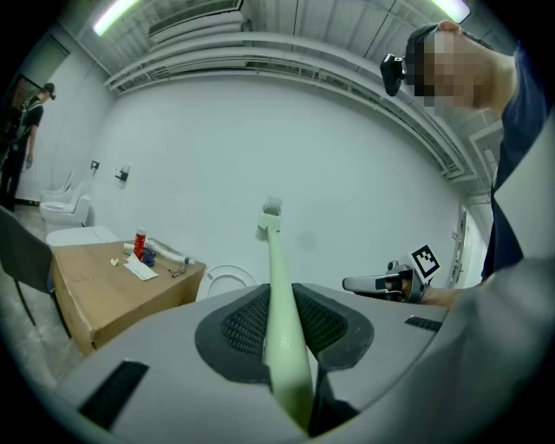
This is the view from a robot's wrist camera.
**what's the real distance the surface at <235, 285> to the surface at <206, 175>**
81.4 centimeters

**The surface at <258, 127> is how far from the surface at <280, 334>?**
124.2 centimeters

**From where this photo was taken, how far away is the surface at <379, 126>?**
101.4 centimeters

**Find the distance between the surface at <280, 334> and the camera.**
7.3 centimeters

**The surface at <258, 127> — depth?**
95.1 centimeters

